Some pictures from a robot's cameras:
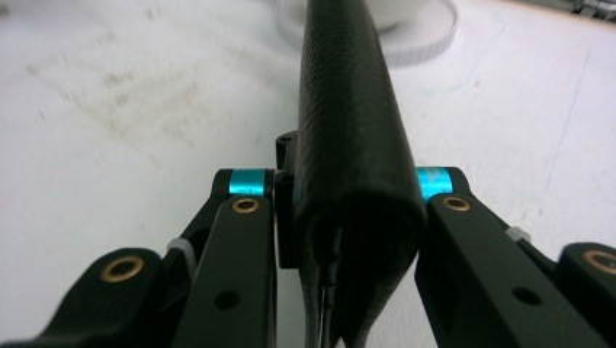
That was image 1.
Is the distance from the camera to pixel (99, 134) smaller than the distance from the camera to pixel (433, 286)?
no
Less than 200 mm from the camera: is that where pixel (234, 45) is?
no
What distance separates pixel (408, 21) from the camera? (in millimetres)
276 mm
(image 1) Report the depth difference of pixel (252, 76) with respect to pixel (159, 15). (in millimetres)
-74 mm
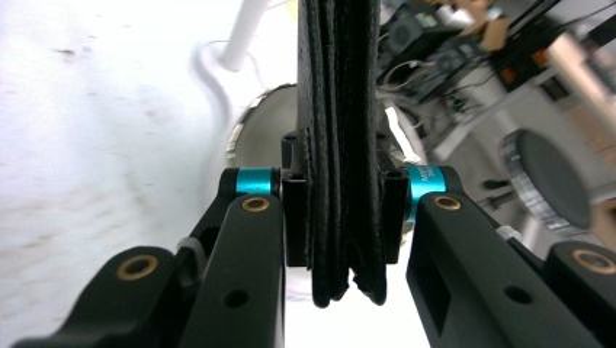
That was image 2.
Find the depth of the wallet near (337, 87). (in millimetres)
80 mm
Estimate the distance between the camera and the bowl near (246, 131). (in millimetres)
197 mm
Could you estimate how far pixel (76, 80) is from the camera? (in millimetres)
236 mm
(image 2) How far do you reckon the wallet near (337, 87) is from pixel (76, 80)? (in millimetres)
244 mm
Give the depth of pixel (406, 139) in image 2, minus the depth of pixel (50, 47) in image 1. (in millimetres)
-70 mm
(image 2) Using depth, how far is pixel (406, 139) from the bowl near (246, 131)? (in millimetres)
104 mm
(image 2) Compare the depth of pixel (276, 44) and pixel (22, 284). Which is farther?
pixel (276, 44)
